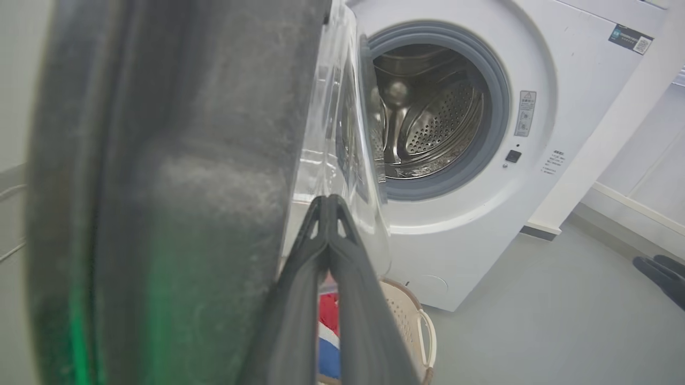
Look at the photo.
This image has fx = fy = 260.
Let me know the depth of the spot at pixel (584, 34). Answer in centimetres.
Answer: In camera coordinates, the spot at pixel (584, 34) has a depth of 38.4 centimeters.
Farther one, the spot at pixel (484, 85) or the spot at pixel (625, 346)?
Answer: When the spot at pixel (484, 85) and the spot at pixel (625, 346) are compared by camera distance, the farther is the spot at pixel (625, 346).
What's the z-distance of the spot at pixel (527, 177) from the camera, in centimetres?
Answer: In this image, the depth of the spot at pixel (527, 177) is roughly 50.2 centimeters.
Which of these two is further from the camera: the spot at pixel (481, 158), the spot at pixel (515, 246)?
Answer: Of the spot at pixel (481, 158) and the spot at pixel (515, 246), the more remote from the camera is the spot at pixel (515, 246).
